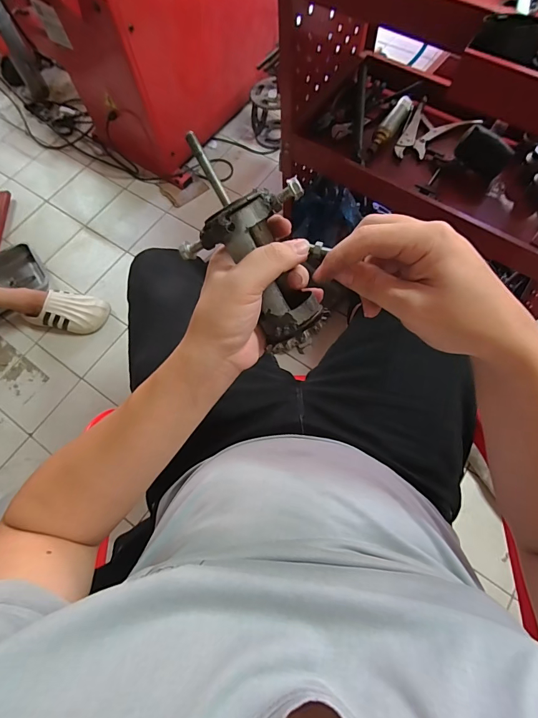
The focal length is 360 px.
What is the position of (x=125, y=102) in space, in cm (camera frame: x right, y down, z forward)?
(-43.5, -77.5, 110.3)

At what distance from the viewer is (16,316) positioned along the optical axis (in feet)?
3.67

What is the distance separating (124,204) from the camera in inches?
48.90

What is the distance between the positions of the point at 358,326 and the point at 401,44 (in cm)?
89.9

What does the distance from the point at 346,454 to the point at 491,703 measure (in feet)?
0.70

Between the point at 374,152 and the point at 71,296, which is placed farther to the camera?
the point at 71,296

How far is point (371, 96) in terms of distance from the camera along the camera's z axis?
84.9cm

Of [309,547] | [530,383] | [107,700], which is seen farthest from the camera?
[309,547]

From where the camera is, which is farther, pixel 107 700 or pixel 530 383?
pixel 530 383

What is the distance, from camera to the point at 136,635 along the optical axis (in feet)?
0.61

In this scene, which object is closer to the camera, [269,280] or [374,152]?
[269,280]

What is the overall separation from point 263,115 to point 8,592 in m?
1.43

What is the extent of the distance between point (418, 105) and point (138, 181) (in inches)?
35.70

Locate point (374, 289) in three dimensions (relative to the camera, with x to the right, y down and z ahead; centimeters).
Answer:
(6.8, -4.5, 23.6)

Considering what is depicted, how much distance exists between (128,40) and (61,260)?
635 mm

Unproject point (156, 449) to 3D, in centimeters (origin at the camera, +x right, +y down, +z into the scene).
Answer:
(-9.2, 7.3, 29.7)

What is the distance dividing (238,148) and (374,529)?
133.8 cm

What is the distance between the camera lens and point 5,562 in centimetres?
26.2

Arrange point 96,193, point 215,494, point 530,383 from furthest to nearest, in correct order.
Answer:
point 96,193 > point 215,494 > point 530,383

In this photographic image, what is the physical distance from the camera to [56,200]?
1253 mm

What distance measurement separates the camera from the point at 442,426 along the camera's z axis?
41.7 centimetres

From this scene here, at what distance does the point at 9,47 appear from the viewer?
4.024ft

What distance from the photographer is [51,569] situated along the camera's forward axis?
26.7 cm
